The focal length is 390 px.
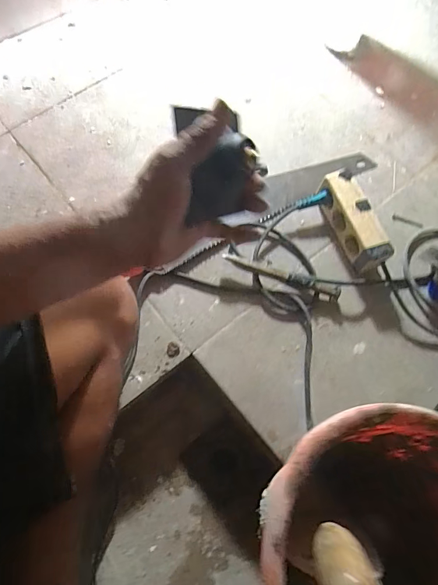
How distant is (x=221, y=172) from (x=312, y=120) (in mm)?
495

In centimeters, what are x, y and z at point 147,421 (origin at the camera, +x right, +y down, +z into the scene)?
(-11.2, 20.2, 58.1)

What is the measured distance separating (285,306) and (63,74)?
0.72 meters

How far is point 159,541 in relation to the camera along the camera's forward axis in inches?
21.30

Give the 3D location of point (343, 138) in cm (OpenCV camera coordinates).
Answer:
(22.2, -27.5, 73.5)

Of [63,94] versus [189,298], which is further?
[63,94]

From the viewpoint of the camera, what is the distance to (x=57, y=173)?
2.114 ft

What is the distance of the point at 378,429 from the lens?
38.7 cm

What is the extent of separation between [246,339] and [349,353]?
15.3cm

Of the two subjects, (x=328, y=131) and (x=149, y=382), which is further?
(x=328, y=131)

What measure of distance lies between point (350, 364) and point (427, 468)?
185mm

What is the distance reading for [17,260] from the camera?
29.9cm

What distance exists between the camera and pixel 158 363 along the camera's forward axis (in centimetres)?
54.4

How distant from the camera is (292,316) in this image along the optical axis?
1.960 ft

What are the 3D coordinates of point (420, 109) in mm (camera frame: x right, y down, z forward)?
(373, -340, 779)

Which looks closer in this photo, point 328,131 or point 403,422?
point 403,422

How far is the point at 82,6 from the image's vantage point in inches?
31.64

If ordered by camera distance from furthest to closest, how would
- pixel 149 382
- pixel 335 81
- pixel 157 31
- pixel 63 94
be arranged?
pixel 157 31 → pixel 335 81 → pixel 63 94 → pixel 149 382

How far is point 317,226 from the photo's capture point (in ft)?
2.17

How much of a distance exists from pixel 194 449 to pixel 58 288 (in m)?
0.38

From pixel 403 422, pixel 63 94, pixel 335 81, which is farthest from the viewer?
pixel 335 81

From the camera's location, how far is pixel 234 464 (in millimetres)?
590

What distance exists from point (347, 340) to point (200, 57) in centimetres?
86.0
